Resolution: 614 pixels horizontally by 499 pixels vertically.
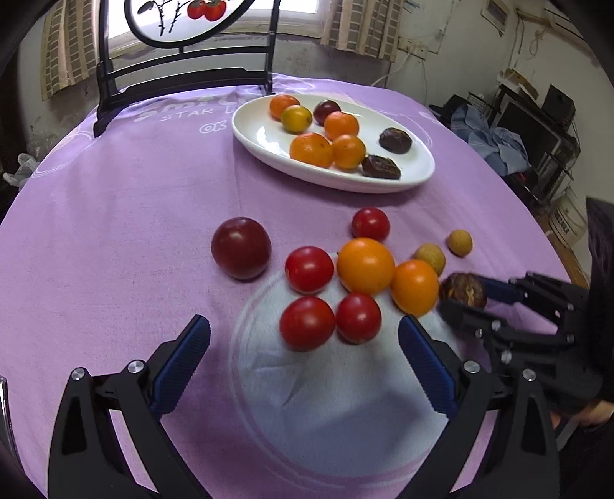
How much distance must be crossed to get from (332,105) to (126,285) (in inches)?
12.67

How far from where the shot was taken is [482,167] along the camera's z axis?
350 millimetres

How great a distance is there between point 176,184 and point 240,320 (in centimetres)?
15.1

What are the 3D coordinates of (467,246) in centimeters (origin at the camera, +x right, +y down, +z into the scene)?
(15.7, -0.6, 18.6)

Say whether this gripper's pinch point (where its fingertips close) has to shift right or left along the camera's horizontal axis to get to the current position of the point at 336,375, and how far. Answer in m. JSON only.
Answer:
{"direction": "right", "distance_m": 0.020}

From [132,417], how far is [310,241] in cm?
15.9

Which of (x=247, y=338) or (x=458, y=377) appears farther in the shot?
(x=247, y=338)

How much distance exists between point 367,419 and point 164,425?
0.378 ft

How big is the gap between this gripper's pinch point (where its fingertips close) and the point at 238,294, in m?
0.045

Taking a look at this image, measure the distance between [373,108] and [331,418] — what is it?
0.494m

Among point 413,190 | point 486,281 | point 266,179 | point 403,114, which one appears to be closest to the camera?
point 486,281

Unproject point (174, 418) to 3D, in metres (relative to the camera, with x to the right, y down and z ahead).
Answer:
(-0.071, 0.092, 0.091)

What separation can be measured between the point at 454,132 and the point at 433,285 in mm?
1112

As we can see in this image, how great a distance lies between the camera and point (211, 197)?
194mm

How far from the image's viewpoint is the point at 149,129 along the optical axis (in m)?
0.260

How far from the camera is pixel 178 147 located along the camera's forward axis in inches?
9.29

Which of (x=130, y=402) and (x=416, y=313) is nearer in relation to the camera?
(x=130, y=402)

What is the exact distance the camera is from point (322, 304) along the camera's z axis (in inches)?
4.96

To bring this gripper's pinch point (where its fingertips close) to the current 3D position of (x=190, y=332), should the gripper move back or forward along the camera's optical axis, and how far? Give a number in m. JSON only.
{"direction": "back", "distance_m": 0.039}

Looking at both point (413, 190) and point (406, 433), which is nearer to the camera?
point (406, 433)

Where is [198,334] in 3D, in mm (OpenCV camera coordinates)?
(-49, 38, 98)

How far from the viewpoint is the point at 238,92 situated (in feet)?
1.226

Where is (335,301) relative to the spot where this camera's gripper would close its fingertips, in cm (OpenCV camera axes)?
(2.1, -0.2, 2.3)

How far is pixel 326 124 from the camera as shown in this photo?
0.868 feet

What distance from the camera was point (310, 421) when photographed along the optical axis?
0.104 meters

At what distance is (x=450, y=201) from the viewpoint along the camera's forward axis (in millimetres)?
251

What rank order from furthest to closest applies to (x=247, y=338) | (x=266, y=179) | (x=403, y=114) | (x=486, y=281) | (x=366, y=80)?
(x=366, y=80), (x=403, y=114), (x=266, y=179), (x=486, y=281), (x=247, y=338)
